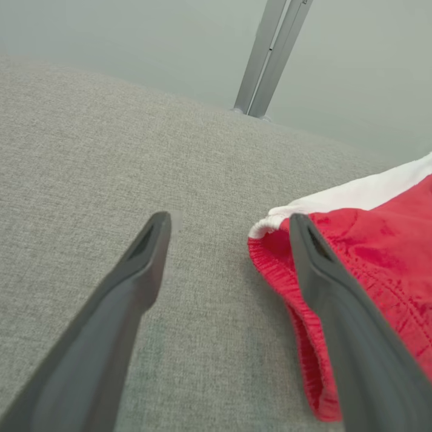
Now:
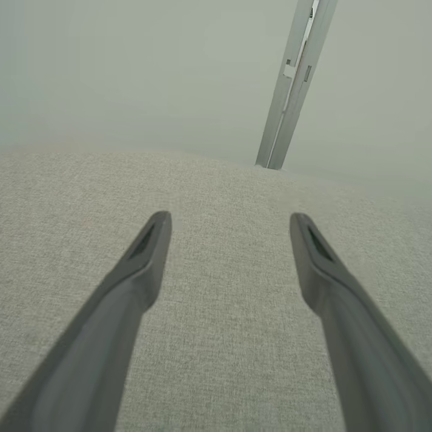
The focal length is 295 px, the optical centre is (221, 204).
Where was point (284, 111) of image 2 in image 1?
[273, 44]
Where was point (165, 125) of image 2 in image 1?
[123, 50]
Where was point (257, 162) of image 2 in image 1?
[236, 106]
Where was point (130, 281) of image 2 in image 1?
on the gripper
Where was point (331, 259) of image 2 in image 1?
on the gripper
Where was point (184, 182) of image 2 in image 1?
[108, 124]
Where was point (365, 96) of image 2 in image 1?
[373, 34]
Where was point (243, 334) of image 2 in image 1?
[130, 403]
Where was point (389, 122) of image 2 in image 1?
[397, 71]
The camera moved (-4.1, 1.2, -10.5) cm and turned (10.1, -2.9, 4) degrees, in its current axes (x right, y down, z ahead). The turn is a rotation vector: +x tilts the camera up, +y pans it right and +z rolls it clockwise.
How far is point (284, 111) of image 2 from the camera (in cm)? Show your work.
In image 1: (273, 44)
Lens distortion: small
Corrected for the turn = (273, 44) rotated by (-10.1, 2.9, -4) degrees = (275, 101)
Disparity in y = 101 − 111 = -10 px
Pixels from centre = 101 − 204 = -103 px
Depth = (focal length × move down − pixels from centre × move ahead) / disparity = (295 × 1.2 − (-103) × (-10.5)) / (-10) = (354 − 1081.5) / (-10) = -727.5 / (-10) = 72.8 cm
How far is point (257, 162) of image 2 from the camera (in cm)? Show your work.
In image 1: (236, 106)
Lens distortion: small
Corrected for the turn = (236, 106) rotated by (-10.1, 2.9, -4) degrees = (245, 160)
Disparity in x = 245 − 257 = -12 px
Pixels from centre = 245 − 221 = 24 px
Depth = (focal length × move right − pixels from centre × move ahead) / disparity = (295 × (-4.1) − 24 × (-10.5)) / (-12) = (-1209.5 − (-252)) / (-12) = -957.5 / (-12) = 79.8 cm
